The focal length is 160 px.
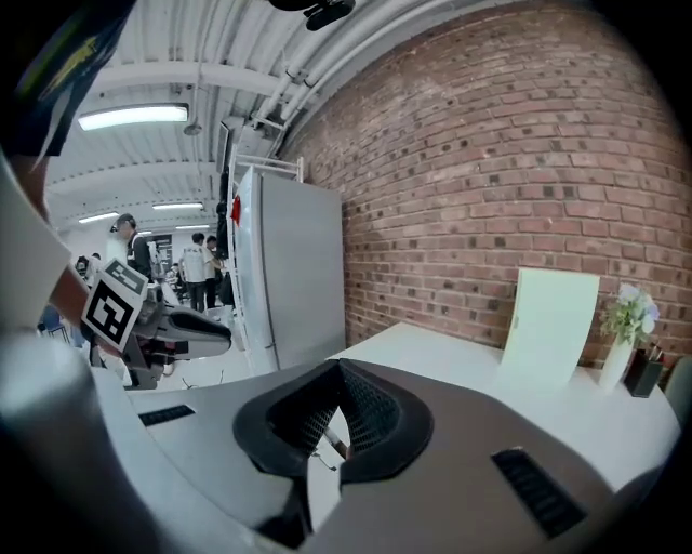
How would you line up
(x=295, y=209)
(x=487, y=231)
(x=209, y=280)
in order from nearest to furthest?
(x=487, y=231) < (x=295, y=209) < (x=209, y=280)

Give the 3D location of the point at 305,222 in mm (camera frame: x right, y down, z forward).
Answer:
(-198, -283, 812)

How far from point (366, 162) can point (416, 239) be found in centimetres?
56.6

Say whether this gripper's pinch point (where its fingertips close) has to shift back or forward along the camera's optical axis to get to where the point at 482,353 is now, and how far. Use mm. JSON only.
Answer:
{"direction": "forward", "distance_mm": 359}

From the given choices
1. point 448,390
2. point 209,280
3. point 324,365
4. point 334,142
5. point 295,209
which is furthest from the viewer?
point 209,280

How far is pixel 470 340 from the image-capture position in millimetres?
555

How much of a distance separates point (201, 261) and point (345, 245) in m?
2.83

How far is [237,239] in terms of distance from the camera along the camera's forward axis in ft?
3.04

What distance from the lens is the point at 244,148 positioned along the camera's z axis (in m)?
1.57

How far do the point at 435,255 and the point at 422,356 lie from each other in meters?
0.41

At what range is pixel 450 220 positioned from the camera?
578 millimetres

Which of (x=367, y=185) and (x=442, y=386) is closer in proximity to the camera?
(x=442, y=386)

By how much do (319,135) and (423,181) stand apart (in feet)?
3.64

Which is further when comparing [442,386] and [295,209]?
[295,209]

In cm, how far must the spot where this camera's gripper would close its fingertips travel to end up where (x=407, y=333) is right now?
68.3

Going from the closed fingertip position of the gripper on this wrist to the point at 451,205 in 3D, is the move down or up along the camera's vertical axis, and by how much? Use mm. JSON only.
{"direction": "up", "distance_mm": 346}

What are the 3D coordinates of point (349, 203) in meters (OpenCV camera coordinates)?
(0.039, -0.471, 1.001)

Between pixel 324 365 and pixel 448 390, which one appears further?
pixel 324 365

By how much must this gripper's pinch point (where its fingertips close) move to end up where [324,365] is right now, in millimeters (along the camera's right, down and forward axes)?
(-5, 4, -9)

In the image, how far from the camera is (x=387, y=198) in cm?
78.9

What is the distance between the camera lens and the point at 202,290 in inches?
94.82

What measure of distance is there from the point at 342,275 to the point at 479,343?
800 millimetres

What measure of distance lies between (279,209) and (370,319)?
0.80 metres

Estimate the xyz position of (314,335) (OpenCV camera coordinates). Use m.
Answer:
(-0.171, 0.340, 0.907)

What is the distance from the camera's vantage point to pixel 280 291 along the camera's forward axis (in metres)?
0.75

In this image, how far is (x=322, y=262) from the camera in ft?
2.99

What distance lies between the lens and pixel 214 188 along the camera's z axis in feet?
9.42
